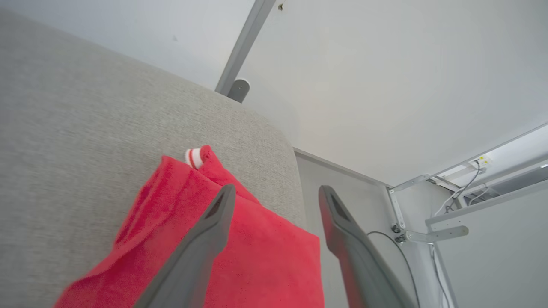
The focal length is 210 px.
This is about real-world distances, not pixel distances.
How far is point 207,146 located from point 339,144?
56.9 cm

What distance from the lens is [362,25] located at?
0.423 m

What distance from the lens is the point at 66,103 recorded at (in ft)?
0.615

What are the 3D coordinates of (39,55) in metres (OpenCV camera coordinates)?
(-0.235, -0.099, 0.198)

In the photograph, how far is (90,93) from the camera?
206mm

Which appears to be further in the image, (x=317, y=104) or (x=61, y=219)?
(x=317, y=104)

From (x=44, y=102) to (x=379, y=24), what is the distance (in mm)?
535

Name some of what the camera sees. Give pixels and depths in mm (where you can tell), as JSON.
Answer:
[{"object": "metal frame leg", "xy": [244, 42], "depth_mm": 447}, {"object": "garment", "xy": [265, 257]}]

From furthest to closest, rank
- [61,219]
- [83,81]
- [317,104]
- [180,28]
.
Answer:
1. [317,104]
2. [180,28]
3. [83,81]
4. [61,219]

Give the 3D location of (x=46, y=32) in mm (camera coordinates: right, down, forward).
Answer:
(-251, -135, 217)

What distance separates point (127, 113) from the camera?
0.716 feet

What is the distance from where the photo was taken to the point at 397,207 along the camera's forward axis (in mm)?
922

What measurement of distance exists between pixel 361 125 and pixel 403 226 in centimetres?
53.2

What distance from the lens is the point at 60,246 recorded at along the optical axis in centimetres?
13.9

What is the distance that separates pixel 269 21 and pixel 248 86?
0.520 feet

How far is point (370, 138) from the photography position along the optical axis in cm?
71.5

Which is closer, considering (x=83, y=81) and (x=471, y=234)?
(x=83, y=81)

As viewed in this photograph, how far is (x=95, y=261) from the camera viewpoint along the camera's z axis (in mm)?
146
